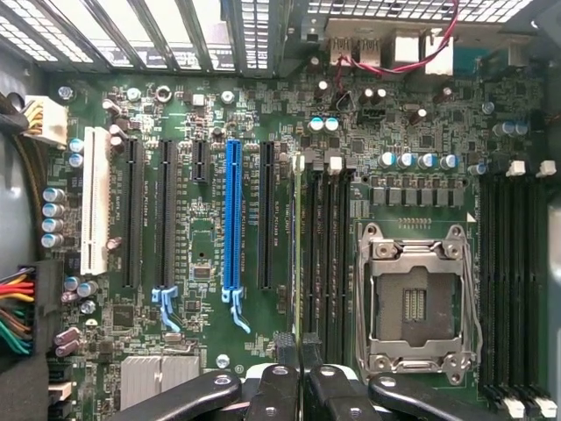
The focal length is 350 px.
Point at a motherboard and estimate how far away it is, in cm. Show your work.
Pixel: (238, 212)
Opposite edges: (48, 248), (543, 241)
Size in the image = √((543 - 48)² + (248 - 241)²) = 495 px
Actual size ≈ 31.5 cm
Depth = focal length × actual size / size in the image = 350 × 31.5 / 495 = 22.3 cm
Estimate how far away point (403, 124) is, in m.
0.22
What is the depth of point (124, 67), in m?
0.21
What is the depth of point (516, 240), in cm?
22.2
